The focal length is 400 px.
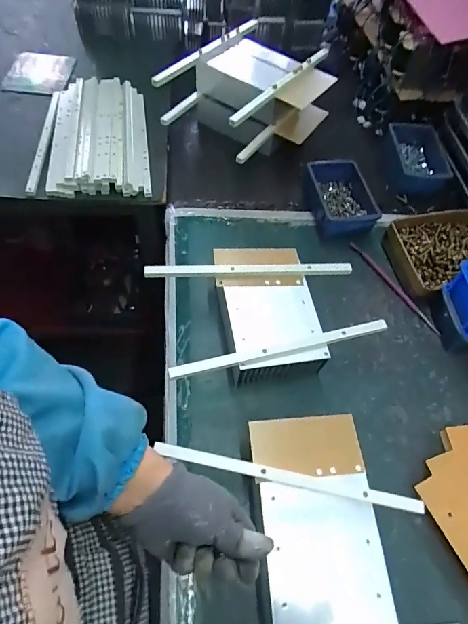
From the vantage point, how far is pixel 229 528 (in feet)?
1.152

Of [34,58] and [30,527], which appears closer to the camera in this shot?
[30,527]

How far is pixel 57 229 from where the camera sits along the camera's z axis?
1184 millimetres

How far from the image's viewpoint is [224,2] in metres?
0.973

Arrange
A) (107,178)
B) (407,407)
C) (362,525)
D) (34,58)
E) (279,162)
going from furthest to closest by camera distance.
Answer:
(34,58) → (279,162) → (107,178) → (407,407) → (362,525)

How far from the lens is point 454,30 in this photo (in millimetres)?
805

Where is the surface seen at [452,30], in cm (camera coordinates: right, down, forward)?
(43.5, -56.2, 80.5)

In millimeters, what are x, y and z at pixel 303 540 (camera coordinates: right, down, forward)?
(71, 235, 414)

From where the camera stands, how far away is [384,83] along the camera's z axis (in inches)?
33.91

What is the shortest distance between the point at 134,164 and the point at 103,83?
0.751 feet

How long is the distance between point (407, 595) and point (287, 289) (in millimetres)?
382

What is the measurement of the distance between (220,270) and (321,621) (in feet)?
1.340

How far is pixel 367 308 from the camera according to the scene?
24.93 inches

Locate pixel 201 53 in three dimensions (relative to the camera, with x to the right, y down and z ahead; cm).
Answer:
(-6.1, -47.7, 74.5)

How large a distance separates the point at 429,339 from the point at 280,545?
38.4cm

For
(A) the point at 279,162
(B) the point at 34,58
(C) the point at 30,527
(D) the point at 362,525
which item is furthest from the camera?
(B) the point at 34,58

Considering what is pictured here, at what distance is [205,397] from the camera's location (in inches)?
21.02

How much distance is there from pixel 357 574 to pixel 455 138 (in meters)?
0.820

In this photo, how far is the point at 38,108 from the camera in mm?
806

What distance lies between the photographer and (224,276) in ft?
1.856

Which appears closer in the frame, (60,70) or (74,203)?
(74,203)

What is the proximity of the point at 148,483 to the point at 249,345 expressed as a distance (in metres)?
0.218
